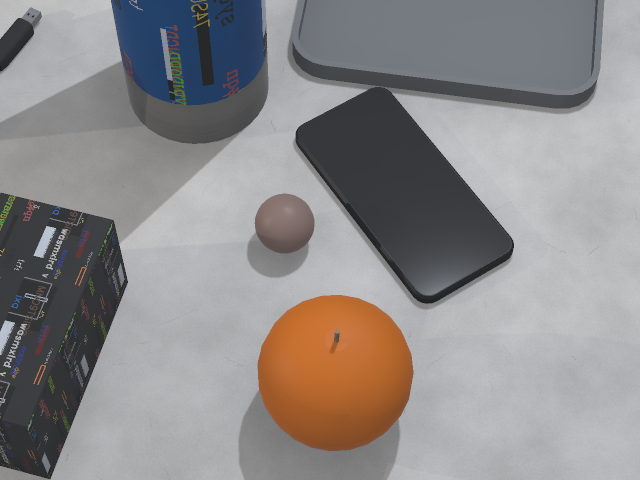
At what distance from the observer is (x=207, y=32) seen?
2.476ft

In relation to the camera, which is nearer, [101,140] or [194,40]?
[194,40]

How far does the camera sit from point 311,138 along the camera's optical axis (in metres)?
0.84

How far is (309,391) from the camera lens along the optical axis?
688 millimetres

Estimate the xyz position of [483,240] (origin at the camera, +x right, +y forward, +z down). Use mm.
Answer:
(95, 801, 0)

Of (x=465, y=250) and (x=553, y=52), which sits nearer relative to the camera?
(x=465, y=250)

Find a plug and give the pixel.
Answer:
[17,36]

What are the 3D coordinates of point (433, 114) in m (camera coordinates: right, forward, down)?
(0.070, 0.856, -0.078)

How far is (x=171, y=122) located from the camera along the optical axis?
82.8cm

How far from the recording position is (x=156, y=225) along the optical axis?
81.4cm

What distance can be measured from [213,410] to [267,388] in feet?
0.20

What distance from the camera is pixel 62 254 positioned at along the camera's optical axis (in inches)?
28.44

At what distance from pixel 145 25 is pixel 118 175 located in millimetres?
113

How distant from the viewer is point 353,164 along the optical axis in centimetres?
82.7

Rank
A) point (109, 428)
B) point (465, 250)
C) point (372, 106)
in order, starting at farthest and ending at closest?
point (372, 106) > point (465, 250) > point (109, 428)

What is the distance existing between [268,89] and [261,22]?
0.08 metres

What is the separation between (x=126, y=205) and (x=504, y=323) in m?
0.23

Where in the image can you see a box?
(51, 323)

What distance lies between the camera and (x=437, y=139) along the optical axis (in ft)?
2.78
